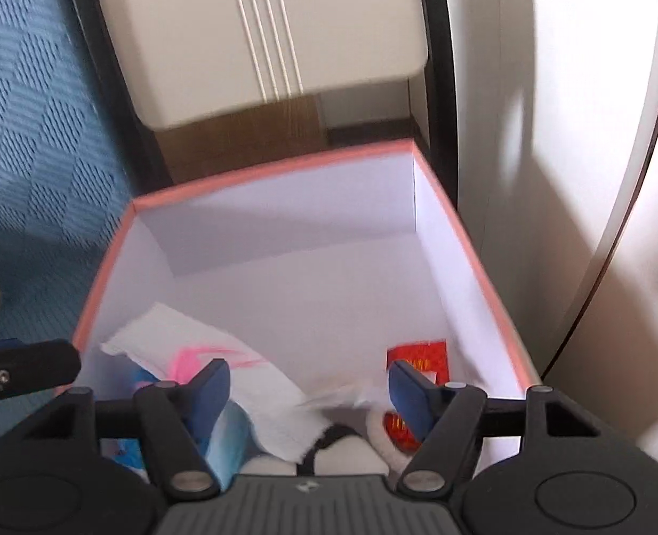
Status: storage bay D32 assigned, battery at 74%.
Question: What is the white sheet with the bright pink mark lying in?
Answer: It is lying in an open white box, among some other items.

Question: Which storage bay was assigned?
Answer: Bay D32.

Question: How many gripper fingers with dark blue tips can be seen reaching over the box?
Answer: Two gripper fingers with dark blue tips are visible.

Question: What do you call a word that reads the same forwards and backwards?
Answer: A word that reads the same in both directions is called a palindrome.

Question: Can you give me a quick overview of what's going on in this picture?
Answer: A black gripper is held over an open container with a few things at the bottom, including something shiny and red and something light blue. A blue textured fabric is on the left, a cream panel stands behind, and pale surfaces are on the right.

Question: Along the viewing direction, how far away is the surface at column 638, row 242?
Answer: 251 millimeters

